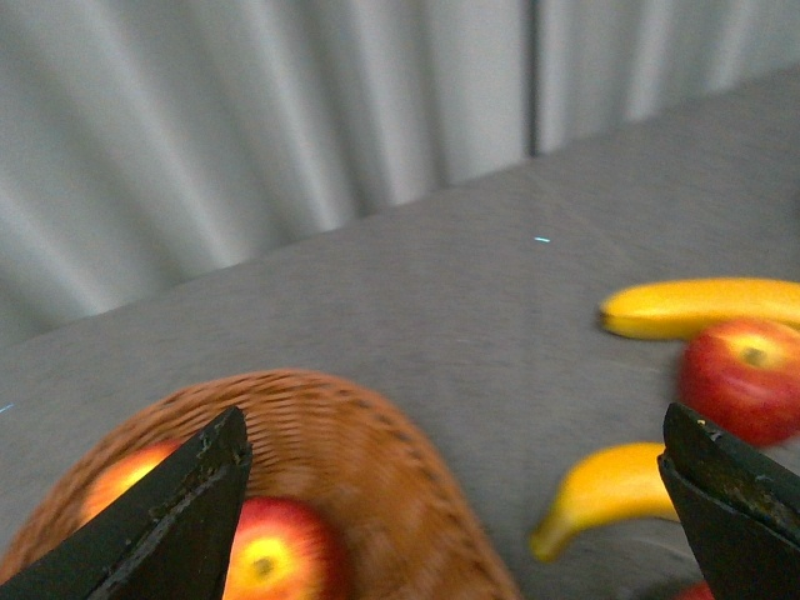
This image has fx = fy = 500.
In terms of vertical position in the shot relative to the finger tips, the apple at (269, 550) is further down.
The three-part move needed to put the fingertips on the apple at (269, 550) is 3 in to the left, 5 in down and 2 in forward.
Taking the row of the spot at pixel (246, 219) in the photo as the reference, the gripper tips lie below it.
